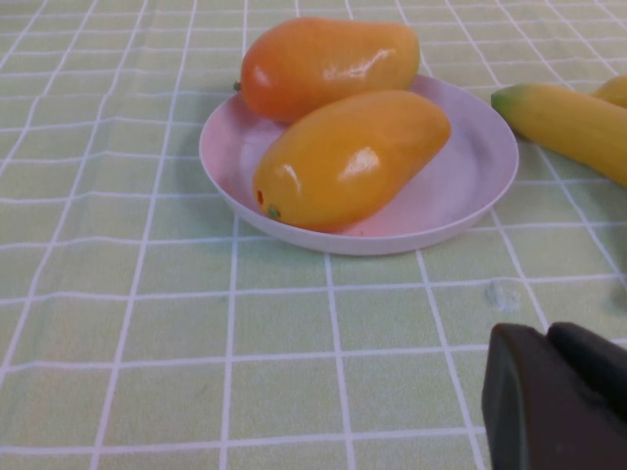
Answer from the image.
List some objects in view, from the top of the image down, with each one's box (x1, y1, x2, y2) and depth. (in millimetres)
- orange mango: [236, 17, 420, 123]; 361 mm
- pink plate: [199, 74, 519, 256]; 367 mm
- yellow banana: [592, 74, 627, 108]; 396 mm
- yellow banana: [491, 83, 627, 187]; 351 mm
- orange mango: [253, 90, 451, 231]; 288 mm

